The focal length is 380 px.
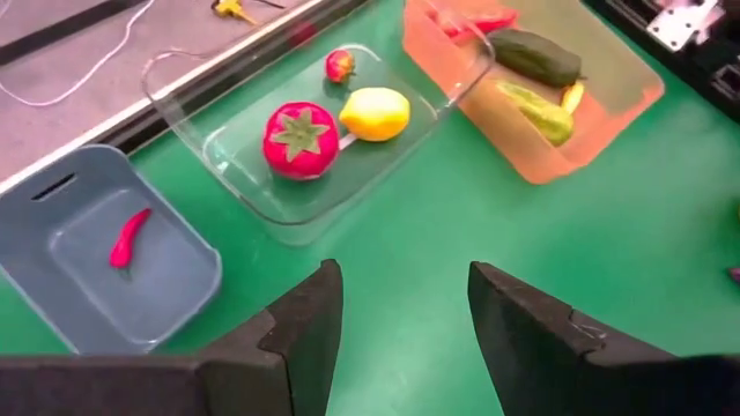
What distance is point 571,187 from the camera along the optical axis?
0.422m

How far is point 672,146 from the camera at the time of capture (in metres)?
0.475

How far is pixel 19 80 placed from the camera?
1227mm

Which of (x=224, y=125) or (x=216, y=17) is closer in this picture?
(x=224, y=125)

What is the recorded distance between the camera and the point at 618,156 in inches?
17.79

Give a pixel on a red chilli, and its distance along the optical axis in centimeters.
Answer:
(127,236), 30.7 centimeters

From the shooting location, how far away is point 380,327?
331 mm

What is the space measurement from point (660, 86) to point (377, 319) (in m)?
0.397

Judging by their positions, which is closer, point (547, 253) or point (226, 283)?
point (226, 283)

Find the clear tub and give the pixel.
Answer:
(237, 162)

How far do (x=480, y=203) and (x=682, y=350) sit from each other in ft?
0.831

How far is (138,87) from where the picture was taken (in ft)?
4.244

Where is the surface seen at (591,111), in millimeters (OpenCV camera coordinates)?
(273, -125, 464)

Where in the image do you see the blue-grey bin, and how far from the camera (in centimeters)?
[109, 250], 30.7 centimeters

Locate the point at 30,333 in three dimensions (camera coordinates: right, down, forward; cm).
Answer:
(-26.0, 9.3, 28.2)

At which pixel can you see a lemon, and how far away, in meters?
(375,113), 0.351 meters

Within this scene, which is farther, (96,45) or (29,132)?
(96,45)

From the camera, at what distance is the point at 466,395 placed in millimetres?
325

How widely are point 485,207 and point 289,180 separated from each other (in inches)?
7.93

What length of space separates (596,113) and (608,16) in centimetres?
18.5

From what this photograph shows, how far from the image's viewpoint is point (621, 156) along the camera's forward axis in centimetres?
45.3

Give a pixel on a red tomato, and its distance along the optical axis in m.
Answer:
(301,138), 0.305 m
